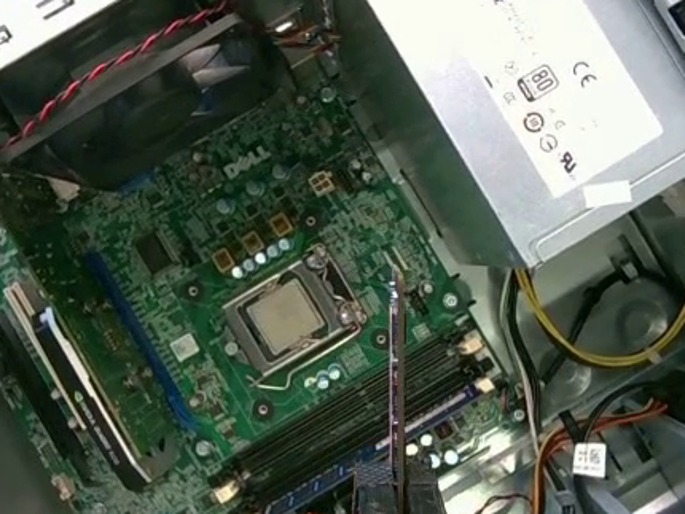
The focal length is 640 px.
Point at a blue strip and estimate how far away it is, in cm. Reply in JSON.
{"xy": [94, 260], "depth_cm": 34.1}
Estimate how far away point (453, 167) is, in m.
0.23
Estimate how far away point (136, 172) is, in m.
0.29
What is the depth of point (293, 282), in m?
0.34
